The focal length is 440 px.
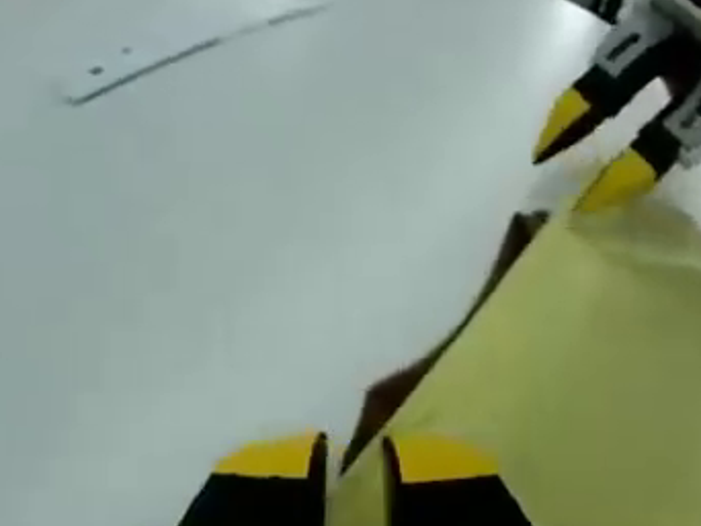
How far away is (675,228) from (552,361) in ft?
0.528

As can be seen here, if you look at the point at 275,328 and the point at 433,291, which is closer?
the point at 275,328

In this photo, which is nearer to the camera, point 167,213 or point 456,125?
point 167,213

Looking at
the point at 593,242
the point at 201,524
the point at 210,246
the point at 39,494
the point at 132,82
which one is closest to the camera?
the point at 201,524

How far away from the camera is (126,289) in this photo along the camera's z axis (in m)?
0.165

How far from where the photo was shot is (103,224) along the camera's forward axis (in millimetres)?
182

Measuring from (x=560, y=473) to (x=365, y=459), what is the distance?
74mm

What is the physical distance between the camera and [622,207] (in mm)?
233

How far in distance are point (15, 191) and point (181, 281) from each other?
0.125m

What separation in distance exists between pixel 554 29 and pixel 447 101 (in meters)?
0.315

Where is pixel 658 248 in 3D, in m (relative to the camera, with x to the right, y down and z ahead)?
(0.186, -0.007, 0.214)

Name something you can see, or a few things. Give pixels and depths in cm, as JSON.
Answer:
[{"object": "pale flat strip", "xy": [203, 41], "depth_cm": 29.6}, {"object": "yellow garment", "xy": [624, 385], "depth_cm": 15.8}, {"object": "broad white counter", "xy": [89, 281], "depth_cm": 16.4}]

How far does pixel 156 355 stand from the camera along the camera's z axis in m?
0.151

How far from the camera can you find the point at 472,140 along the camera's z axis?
26.0cm

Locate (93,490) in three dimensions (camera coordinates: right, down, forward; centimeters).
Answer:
(-8.8, 7.9, 11.5)

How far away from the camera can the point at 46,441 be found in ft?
0.396

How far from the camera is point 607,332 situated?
175 mm

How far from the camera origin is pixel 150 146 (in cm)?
21.8
